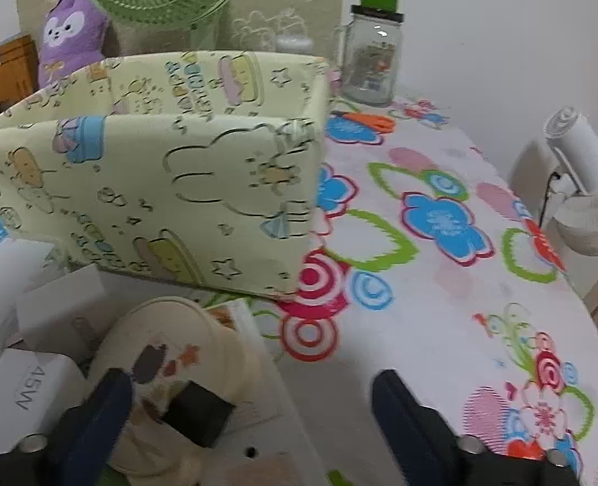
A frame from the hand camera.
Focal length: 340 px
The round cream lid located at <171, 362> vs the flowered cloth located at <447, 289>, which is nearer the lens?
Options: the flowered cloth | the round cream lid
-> the round cream lid
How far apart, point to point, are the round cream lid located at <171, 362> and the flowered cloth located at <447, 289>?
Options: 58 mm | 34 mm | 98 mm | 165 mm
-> 165 mm
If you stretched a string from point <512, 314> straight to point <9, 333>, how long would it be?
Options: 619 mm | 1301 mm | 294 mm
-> 294 mm
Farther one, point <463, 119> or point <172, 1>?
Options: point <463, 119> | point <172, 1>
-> point <463, 119>
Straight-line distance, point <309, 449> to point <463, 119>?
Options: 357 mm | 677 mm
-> 677 mm
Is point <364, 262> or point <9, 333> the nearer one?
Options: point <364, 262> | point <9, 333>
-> point <9, 333>
